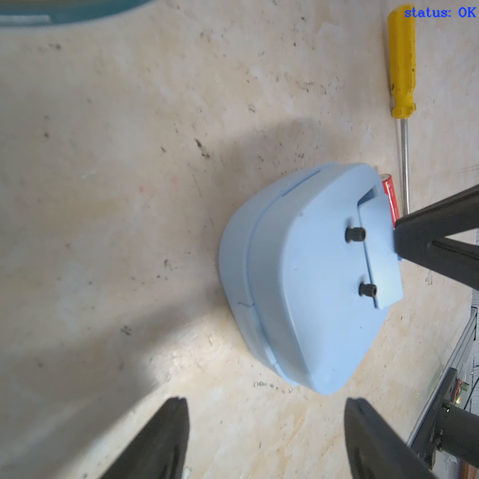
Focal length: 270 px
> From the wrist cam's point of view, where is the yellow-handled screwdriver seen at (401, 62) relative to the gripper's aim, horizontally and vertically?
4.1 in right, then 4.6 in up
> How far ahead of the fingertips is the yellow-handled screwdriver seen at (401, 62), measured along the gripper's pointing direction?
6.8 in
